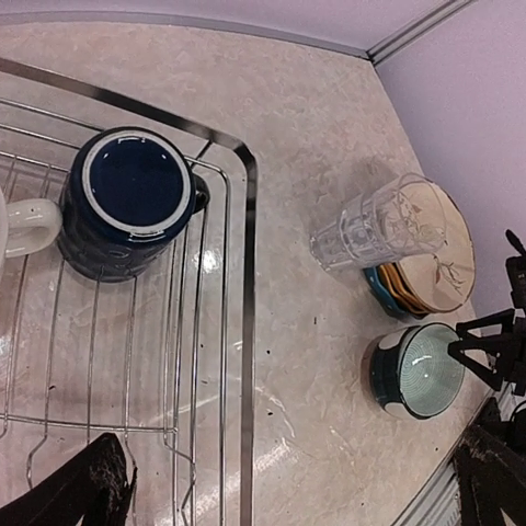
Sweeping left in the camera image, does the gripper travel away from or toward the navy mug?
Options: away from | toward
=> toward
If the image were flipped top to bottom before planning, on which side, left or right, would the navy mug appear?
Options: right | left
=> left
